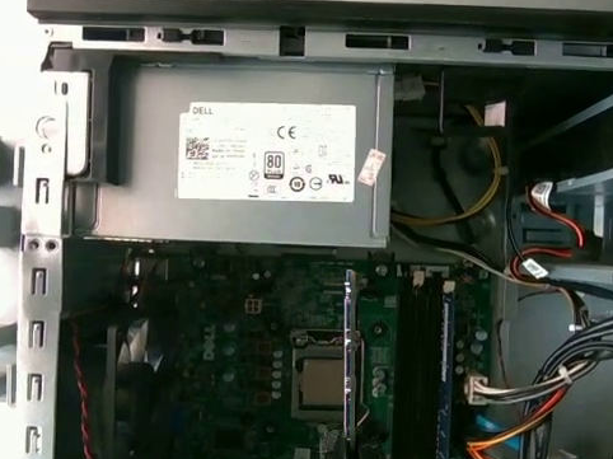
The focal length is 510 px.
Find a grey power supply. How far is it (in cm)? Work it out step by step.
Position in the image: (246, 154)
Opposite edges: (120, 148), (391, 157)
Size in pixels = √((391 - 120)² + (157 - 148)²) = 271 px
Real size ≈ 11.9 cm
Distance = focal length × real size / size in pixels = 510 × 11.9 / 271 = 22.4 cm
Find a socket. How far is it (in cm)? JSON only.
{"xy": [322, 383], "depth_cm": 35.7}
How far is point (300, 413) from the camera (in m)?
0.359
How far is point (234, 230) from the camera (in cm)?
22.1
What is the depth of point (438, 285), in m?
0.351
